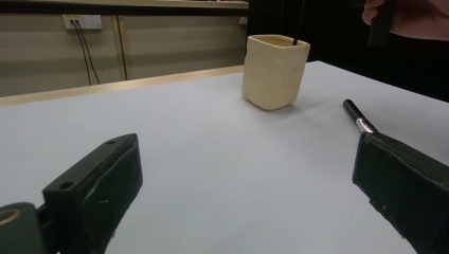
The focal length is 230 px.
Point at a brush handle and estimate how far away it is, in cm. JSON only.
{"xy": [380, 24], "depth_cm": 31.6}
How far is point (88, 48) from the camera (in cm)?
127.1
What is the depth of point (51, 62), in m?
1.199
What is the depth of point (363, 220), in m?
0.216
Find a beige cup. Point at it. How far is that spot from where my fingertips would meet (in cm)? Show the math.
Where the fingertips would meet: at (244, 142), depth: about 11.4 cm
Beige cup: at (274, 59), depth: about 33.9 cm
Forward = object depth - fingertip depth = 33.9 - 11.4 = 22.5 cm
Right of the fingertips: about 6.4 cm
Down from the fingertips: about -10.7 cm
Straight-line distance = sqrt(forward^2 + right^2 + down^2) = sqrt(22.5^2 + 6.4^2 + (-10.7)^2) = 25.7 cm
